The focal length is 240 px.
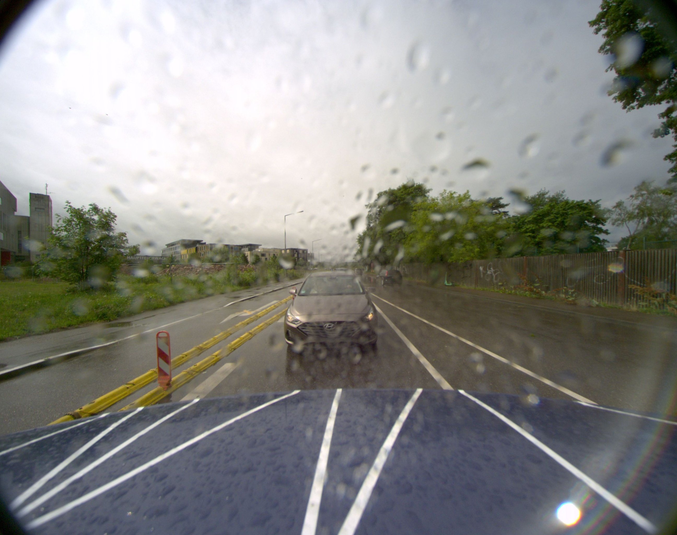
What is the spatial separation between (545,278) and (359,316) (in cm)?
1191

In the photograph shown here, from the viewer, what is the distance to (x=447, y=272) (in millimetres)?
20517

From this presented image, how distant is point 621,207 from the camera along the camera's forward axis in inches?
2101

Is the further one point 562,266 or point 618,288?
point 562,266

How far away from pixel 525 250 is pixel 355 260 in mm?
41647

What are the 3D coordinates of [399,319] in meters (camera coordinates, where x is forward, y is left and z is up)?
(7.66, -1.92, -1.58)

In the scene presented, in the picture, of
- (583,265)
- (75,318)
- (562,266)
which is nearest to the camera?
(75,318)

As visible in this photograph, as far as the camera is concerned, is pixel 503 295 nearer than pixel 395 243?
Yes

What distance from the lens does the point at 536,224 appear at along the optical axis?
173ft

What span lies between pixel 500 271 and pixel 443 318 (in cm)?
926

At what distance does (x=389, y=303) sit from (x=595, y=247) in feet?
195

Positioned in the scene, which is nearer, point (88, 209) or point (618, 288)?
point (618, 288)

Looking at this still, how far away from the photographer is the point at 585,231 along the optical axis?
46.8 m

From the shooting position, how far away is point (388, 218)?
29.0 m

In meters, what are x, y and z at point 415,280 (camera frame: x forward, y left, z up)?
(26.74, -8.55, -1.15)

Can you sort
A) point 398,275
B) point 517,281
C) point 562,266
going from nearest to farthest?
point 562,266 < point 517,281 < point 398,275

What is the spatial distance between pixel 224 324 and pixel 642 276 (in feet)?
45.5

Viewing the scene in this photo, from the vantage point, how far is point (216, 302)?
467 inches

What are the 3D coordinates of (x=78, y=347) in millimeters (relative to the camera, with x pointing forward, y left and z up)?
(5346, 5885, -1723)

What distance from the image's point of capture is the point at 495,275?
14.8 metres

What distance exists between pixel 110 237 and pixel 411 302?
58.1ft

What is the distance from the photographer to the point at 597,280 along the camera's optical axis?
30.5 ft

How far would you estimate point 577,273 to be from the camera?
10.0 metres
